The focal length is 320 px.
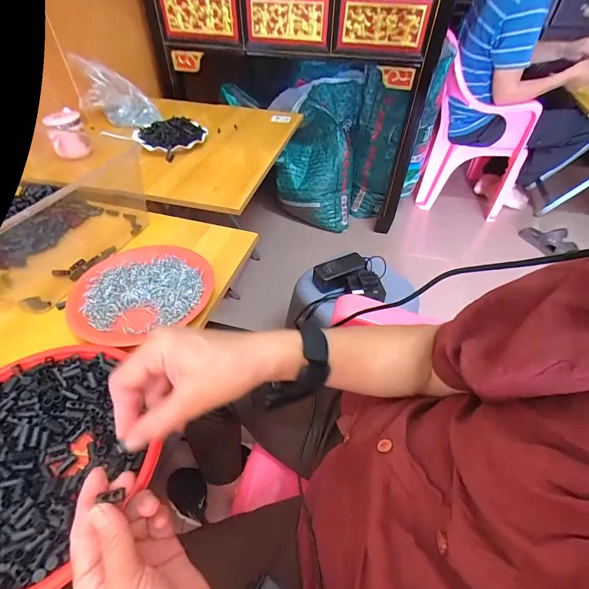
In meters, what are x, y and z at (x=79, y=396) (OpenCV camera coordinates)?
(-0.237, 0.112, 0.354)

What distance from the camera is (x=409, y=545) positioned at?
0.22 metres

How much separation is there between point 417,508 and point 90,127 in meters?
1.14

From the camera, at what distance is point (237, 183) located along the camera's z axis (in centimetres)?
139.2

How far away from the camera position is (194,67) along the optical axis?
44.11 inches

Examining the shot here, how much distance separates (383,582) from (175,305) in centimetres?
37.5

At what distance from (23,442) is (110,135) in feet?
2.70

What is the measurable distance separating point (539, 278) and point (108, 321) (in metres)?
0.49

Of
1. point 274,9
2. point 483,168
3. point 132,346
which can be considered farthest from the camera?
point 483,168

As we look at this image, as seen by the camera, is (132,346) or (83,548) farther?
(132,346)

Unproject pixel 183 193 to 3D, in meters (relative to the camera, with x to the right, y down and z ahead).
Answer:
(-0.494, -0.449, 1.426)

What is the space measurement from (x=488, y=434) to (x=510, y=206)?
5.982 ft

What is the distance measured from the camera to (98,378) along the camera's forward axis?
36.5cm

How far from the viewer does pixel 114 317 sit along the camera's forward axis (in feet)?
1.47

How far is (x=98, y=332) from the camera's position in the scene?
415 millimetres

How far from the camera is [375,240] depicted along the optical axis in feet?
5.04

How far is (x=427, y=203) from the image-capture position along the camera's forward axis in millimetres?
1579

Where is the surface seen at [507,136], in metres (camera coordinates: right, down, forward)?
(0.858, -0.637, 1.296)

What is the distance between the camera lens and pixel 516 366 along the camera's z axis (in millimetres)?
212

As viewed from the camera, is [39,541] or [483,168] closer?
[39,541]

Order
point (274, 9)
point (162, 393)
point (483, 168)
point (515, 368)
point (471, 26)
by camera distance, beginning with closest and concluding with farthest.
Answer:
point (515, 368) < point (162, 393) < point (274, 9) < point (471, 26) < point (483, 168)

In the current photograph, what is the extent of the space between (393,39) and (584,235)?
1.38 meters

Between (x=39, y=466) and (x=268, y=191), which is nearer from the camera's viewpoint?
(x=39, y=466)
